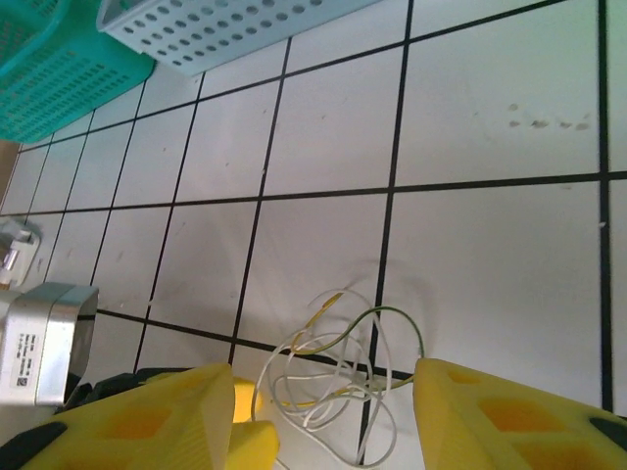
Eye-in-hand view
Measured from the fingertips, the teal basket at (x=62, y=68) is 42 centimetres away.
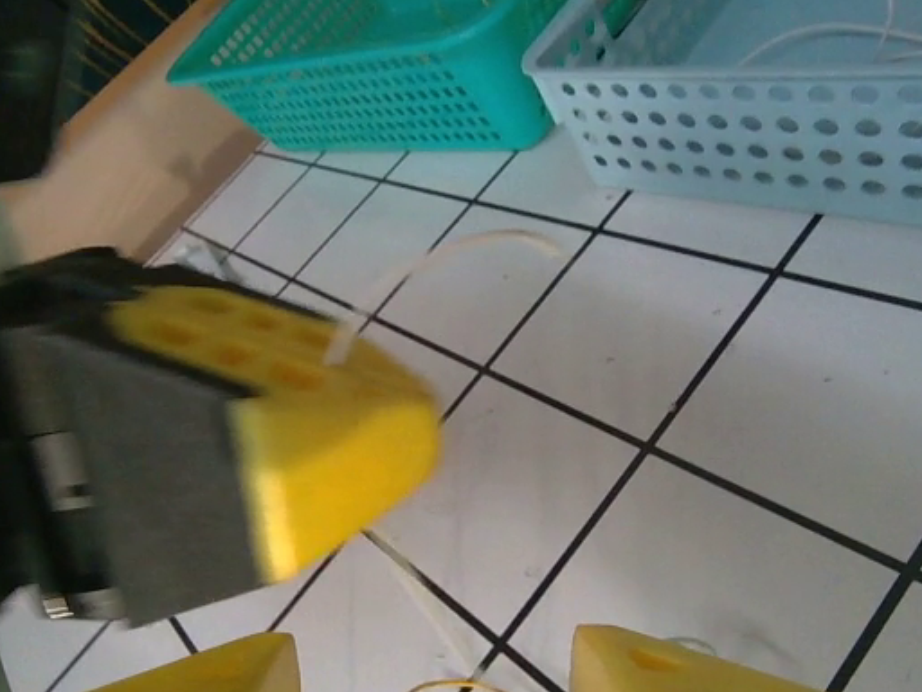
Measured from the fingertips, the teal basket at (x=330, y=54) is 41 centimetres away.
